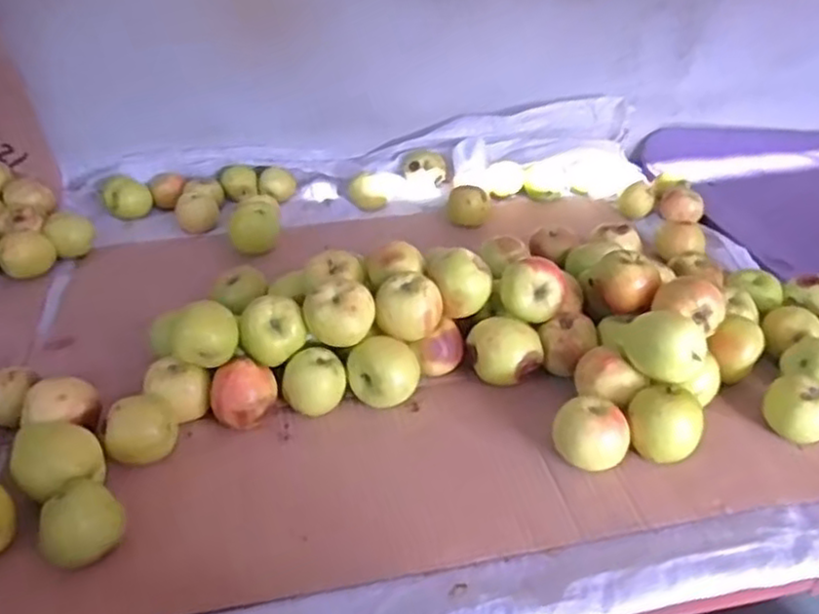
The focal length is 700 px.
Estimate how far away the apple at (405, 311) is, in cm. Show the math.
Edges: (409, 271), (409, 342)
Physical span ≈ 6.9 cm
Span in pixels = 342 − 271 = 71 px
Depth = focal length × physical span ÷ span in pixels = 700 × 6.9 ÷ 71 = 68.0 cm
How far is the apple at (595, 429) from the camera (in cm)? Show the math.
Edges: (551, 433), (630, 433)
Physical span ≈ 6.8 cm
Span in pixels = 630 − 551 = 79 px
Depth = focal length × physical span ÷ span in pixels = 700 × 6.8 ÷ 79 = 60.3 cm
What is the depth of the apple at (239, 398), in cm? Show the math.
Edges: (243, 357), (243, 429)
Physical span ≈ 6.6 cm
Span in pixels = 429 − 357 = 72 px
Depth = focal length × physical span ÷ span in pixels = 700 × 6.6 ÷ 72 = 64.2 cm
